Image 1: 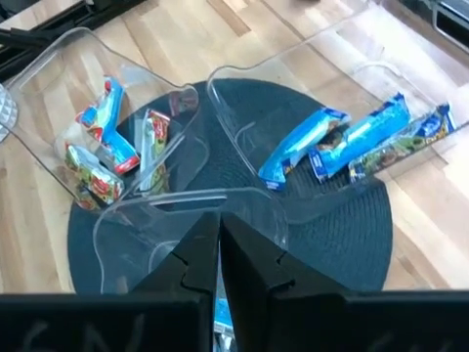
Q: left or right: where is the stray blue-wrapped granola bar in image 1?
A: Right
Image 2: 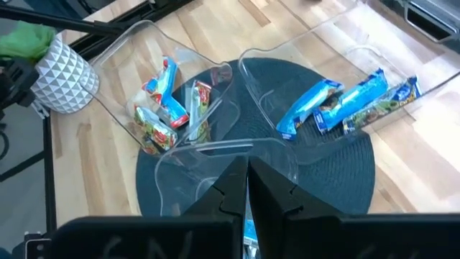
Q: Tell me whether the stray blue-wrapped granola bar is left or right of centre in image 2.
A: Right
